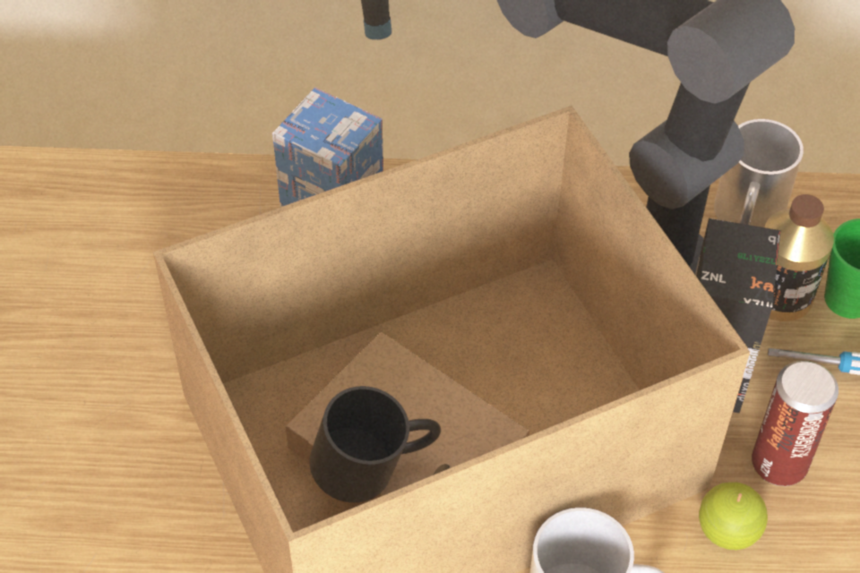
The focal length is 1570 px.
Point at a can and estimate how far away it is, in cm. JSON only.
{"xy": [794, 423], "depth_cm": 135.0}
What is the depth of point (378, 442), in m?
1.402
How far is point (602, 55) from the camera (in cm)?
196.6
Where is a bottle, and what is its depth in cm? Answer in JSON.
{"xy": [799, 256], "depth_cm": 147.1}
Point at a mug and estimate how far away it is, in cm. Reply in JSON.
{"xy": [366, 438], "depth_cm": 140.2}
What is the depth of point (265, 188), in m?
1.648
